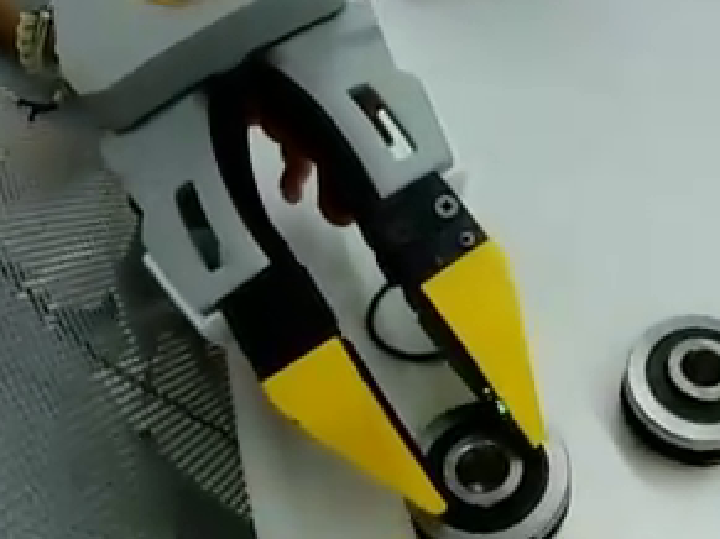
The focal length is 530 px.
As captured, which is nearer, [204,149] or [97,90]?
[97,90]

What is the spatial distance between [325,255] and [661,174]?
15.0 centimetres

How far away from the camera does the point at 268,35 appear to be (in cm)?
12.5

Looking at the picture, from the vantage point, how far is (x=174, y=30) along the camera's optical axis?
0.10 meters

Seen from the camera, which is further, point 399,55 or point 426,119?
point 399,55

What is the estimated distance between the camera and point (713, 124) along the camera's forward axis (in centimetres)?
21.5

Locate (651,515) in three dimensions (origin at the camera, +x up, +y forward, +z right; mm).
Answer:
(-64, 108, 72)

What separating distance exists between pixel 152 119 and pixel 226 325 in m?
0.06

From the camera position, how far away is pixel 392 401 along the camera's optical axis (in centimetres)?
16.0

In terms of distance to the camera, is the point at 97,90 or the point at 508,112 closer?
the point at 97,90

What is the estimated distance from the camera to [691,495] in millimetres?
107

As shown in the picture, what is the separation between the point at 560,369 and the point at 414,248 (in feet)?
0.22

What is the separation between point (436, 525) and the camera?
0.11m

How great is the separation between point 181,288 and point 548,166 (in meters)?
0.17

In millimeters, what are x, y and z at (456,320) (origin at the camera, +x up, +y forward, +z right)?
(-11, 114, 21)

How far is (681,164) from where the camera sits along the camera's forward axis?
0.653 ft

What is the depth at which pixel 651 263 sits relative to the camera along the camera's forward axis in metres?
0.17

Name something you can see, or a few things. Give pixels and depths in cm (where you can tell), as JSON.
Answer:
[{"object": "dark rubber ring", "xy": [698, 443]}, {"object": "held wheel", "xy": [488, 483], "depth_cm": 11.7}]
